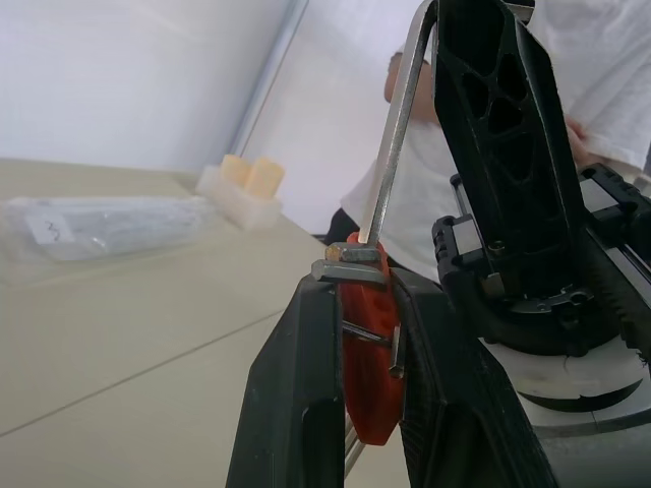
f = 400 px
Where along the depth axis is point (x=335, y=301), counting from the camera? Answer in m.
Answer: approx. 0.078 m
What's the camera's distance to point (x=510, y=35)? Answer in m.
Answer: approx. 0.081 m
Is point (x=533, y=287) out past 0.08 m from the camera? Yes or no?
Answer: yes
What is the depth value of point (x=588, y=400)? Answer in m.
Answer: approx. 0.128 m
How far does the camera sit from point (x=274, y=194)? Answer in m.
Answer: approx. 0.744 m
How much farther from the viewer is point (x=102, y=241) than point (x=547, y=364)? Answer in m.
Answer: approx. 0.313 m
What's the distance between point (x=335, y=301) and point (x=102, y=241)? Answer in m.
Answer: approx. 0.424 m
Roughly how far is point (x=533, y=287) from point (x=588, y=400) in the actual scene? Answer in m.
Answer: approx. 0.054 m
